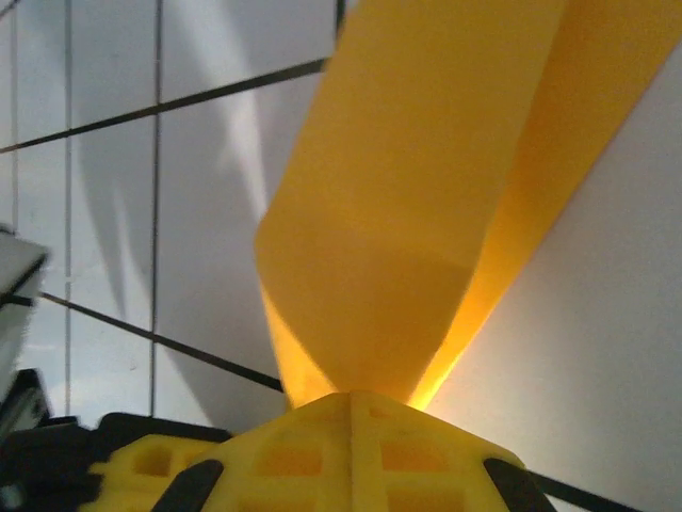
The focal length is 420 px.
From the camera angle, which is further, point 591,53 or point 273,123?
point 273,123

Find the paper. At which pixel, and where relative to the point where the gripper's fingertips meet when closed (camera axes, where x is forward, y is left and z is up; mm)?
(416, 213), offset (-8, -13, 44)

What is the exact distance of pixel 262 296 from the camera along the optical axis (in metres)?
0.14

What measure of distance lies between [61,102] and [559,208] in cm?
27.8

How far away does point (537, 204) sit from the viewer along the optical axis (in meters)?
0.08

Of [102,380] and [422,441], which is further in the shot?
[102,380]

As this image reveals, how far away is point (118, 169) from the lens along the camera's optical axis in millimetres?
204

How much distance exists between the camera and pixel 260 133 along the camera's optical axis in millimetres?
141

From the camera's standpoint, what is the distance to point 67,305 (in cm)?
24.9

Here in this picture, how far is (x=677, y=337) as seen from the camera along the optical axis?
0.245 feet

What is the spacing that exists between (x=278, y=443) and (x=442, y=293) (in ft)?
0.13

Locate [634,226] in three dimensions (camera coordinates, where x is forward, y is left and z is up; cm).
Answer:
(7.8, -5.5, 0.6)

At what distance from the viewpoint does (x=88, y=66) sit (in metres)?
0.22

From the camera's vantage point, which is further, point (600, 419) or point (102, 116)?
point (102, 116)

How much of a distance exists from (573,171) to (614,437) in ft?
0.17

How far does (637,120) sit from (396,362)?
0.07 m

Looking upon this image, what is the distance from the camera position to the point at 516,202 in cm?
8.4

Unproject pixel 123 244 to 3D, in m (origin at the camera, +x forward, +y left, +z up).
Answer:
(0.203, 0.106, 0.008)
